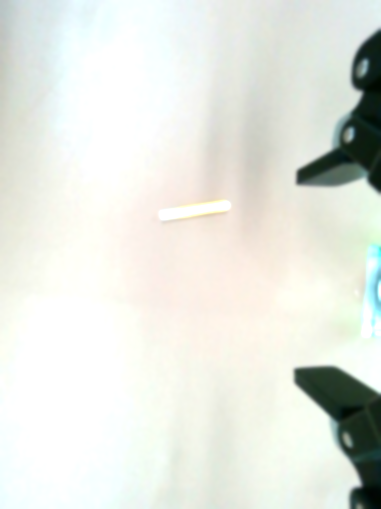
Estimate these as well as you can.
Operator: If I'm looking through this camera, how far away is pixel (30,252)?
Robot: 520 mm
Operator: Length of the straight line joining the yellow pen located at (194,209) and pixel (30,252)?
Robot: 298 mm
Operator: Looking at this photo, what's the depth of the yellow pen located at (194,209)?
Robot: 584 mm
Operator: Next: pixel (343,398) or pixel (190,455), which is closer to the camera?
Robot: pixel (343,398)
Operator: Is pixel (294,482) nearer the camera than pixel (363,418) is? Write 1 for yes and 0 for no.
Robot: 0
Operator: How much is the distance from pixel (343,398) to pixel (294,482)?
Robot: 653 mm
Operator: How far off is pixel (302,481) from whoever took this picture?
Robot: 612 mm
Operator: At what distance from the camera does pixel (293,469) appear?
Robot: 609 mm
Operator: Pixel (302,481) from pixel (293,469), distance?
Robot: 31 mm
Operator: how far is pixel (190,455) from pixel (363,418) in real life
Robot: 570 mm
